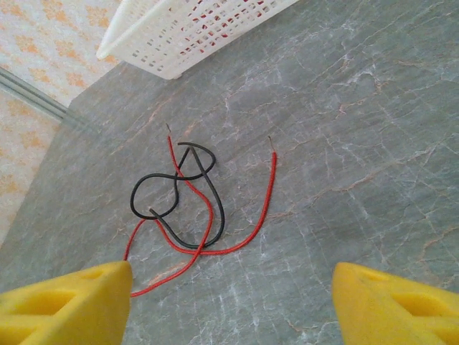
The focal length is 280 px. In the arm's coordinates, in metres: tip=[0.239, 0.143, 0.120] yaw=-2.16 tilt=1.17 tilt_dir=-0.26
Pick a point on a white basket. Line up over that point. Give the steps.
White basket: at (161, 36)
Going straight down, the gripper lands at: (344, 312)
Offset right in the image ≈ -0.130 m
Offset up in the image ≈ 0.315 m
Image right, in the arm's axes = (cos(yaw), sin(yaw)) = (cos(-2.16), sin(-2.16)) = (-0.556, -0.831)
Image up, in the arm's axes = (-sin(yaw), cos(yaw)) = (0.831, -0.556)
Move = offset right * image right + offset up * image up = -0.130 * (-0.556, -0.831) + 0.315 * (0.831, -0.556) = (0.334, -0.067) m
Goal = tip + move = (0.239, 0.143) + (0.334, -0.067) = (0.573, 0.076) m
Distance to move = sqrt(0.334^2 + (-0.067)^2) = 0.341 m
Already lined up (within 0.02 m)? 0.341 >= 0.02, so no
